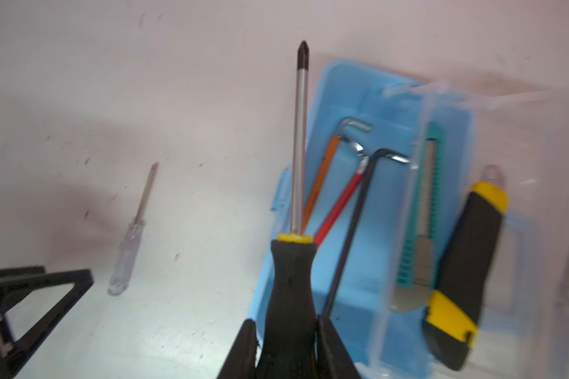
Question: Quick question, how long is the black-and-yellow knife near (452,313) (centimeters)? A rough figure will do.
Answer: roughly 16 centimeters

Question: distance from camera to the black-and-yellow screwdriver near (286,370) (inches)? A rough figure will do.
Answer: roughly 3 inches

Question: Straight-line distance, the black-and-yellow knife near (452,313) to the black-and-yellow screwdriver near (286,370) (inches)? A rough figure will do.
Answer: roughly 7 inches

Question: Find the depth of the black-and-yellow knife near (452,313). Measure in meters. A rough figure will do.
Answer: roughly 0.19 meters

